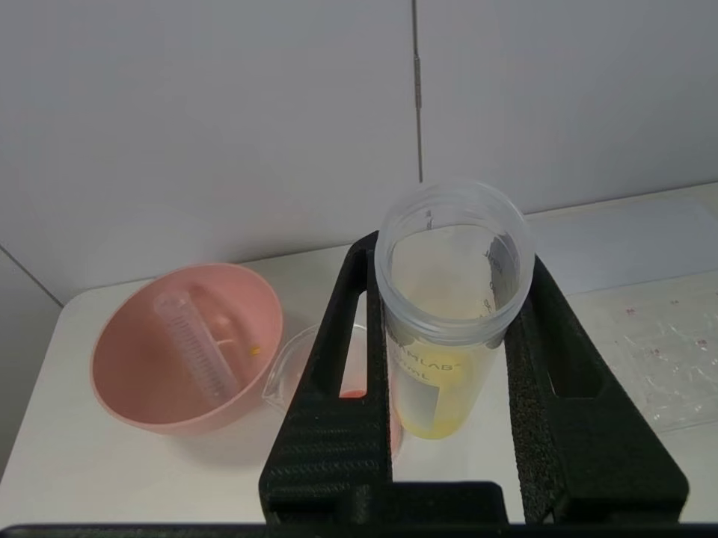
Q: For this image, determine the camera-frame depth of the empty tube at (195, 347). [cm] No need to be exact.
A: 42cm
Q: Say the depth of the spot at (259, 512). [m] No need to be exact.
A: 0.37m
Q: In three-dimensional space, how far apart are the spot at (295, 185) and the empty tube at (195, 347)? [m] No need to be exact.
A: 0.17m
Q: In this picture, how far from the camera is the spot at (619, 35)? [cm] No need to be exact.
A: 38cm
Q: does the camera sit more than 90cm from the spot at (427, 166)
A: Nope
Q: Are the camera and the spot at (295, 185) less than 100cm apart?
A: Yep
